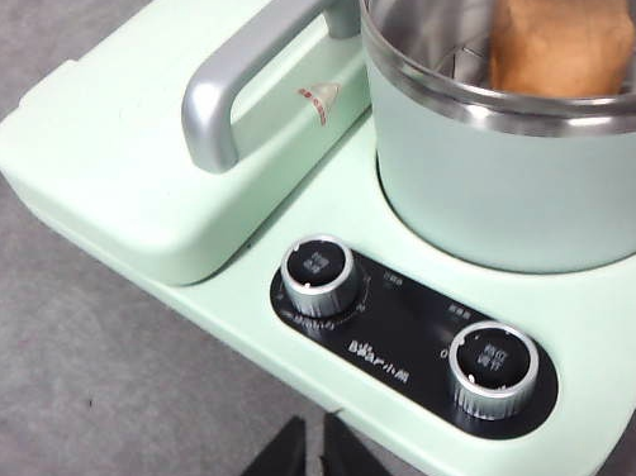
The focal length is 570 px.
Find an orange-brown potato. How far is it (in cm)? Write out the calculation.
Location: (556, 46)
Opposite edges: (490, 46), (632, 46)
Apparent span = 632 - 490 = 142 px
Actual span: about 5.7 cm
Depth = focal length * actual span / apparent span = 570 * 5.7 / 142 = 22.9 cm
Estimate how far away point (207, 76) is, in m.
0.256
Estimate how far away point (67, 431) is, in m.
0.315
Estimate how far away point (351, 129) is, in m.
0.320
